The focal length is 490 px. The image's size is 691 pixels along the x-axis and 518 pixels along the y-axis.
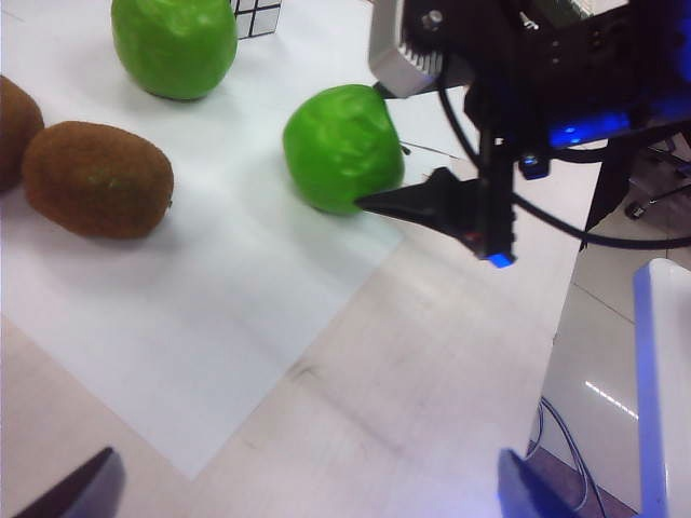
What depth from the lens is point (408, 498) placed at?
25.3cm

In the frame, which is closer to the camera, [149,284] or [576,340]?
[149,284]

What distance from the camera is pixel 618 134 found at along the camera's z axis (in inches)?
9.16

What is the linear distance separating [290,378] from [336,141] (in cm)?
13.7

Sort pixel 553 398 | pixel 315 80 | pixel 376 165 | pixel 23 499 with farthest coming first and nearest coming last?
pixel 553 398
pixel 315 80
pixel 376 165
pixel 23 499

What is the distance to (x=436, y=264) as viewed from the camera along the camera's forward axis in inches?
13.89

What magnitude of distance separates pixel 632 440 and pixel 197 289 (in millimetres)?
1375

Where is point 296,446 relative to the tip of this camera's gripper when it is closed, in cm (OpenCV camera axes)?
(-2.0, 5.6, 15.2)

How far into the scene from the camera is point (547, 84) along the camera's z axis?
0.747 ft

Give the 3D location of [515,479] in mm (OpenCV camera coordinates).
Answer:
(28, 38, 86)

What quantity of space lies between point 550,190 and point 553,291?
0.402 feet

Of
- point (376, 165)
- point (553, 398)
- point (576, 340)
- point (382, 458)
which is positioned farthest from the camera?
point (576, 340)

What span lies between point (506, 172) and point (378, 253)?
0.382 feet

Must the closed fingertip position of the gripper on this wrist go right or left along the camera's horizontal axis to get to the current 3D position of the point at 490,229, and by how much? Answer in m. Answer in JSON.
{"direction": "right", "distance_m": 0.075}

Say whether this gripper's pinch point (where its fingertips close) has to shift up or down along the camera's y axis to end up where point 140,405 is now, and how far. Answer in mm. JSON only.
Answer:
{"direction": "down", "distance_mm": 30}

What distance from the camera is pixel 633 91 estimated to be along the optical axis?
0.696 ft

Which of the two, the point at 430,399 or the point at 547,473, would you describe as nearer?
the point at 430,399

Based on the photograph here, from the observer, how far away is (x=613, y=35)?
0.695 feet

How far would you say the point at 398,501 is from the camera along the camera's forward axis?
0.820ft

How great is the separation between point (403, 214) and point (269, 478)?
0.510 feet

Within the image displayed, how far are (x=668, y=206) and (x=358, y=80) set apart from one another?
2.084 m

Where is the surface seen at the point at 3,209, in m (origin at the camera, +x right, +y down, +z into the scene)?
(-0.186, -0.027, 0.260)

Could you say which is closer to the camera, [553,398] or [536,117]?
[536,117]

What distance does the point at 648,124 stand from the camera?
222 mm

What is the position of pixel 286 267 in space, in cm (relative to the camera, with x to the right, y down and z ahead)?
(-4.2, 0.4, 30.4)

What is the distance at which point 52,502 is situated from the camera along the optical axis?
0.253 feet

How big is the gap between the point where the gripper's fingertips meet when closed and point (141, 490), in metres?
0.157
